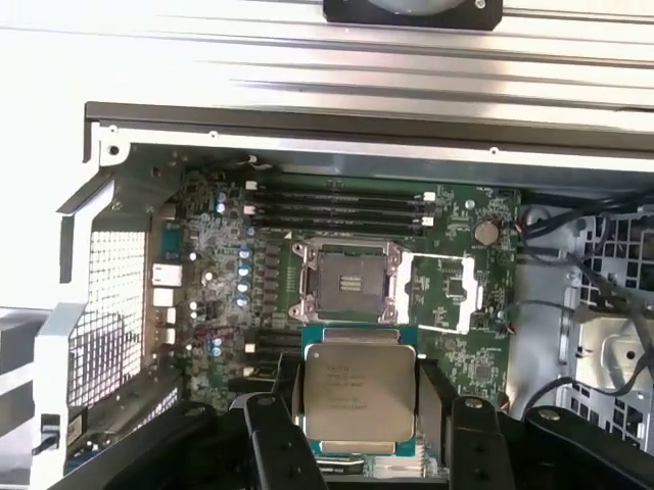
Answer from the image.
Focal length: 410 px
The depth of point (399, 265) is 34.3 centimetres.
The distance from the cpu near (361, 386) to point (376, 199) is 21.6 centimetres.
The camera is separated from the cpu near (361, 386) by 15.6 centimetres.
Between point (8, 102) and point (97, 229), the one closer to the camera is point (97, 229).
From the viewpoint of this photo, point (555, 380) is 34.9 centimetres away.
